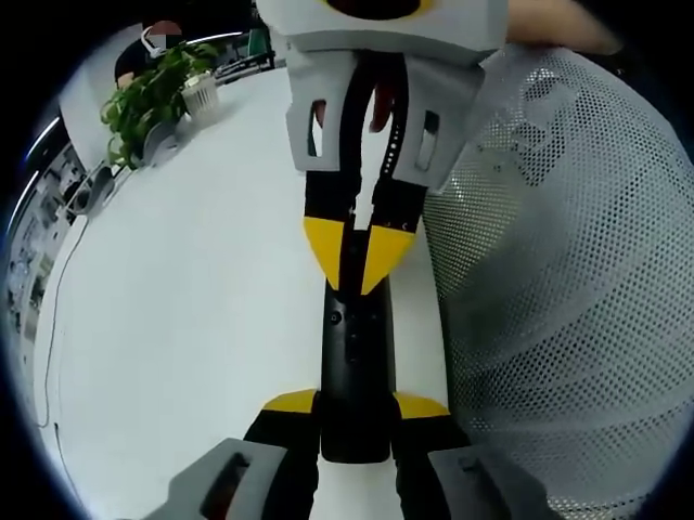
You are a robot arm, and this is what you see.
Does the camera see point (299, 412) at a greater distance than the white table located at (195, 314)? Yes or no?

No.

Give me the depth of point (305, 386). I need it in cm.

~12.7 centimetres.

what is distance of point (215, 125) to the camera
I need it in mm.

~355 millimetres.

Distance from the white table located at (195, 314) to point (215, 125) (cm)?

~47.6 centimetres.

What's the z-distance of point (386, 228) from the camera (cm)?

~9.9 centimetres.

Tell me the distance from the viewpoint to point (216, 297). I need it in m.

~0.155 metres.

